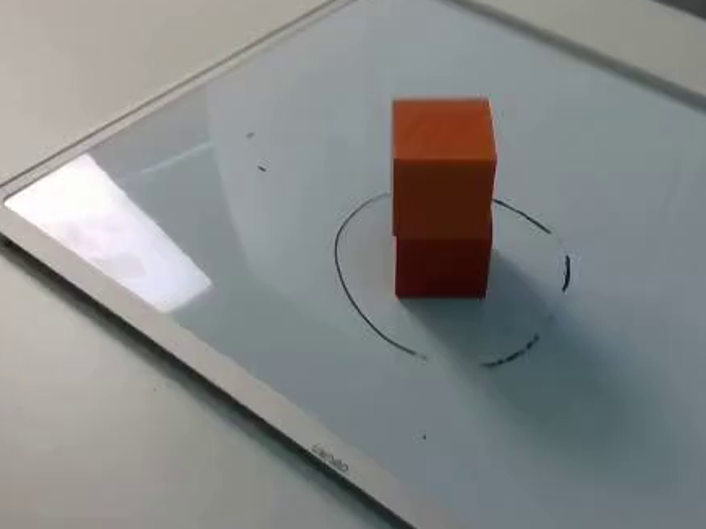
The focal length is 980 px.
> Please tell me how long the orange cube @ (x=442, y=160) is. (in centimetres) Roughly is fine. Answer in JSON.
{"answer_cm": 11}
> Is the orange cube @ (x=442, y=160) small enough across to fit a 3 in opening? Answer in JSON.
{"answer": true}
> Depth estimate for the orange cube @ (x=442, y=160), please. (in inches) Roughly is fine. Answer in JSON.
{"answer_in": 18}
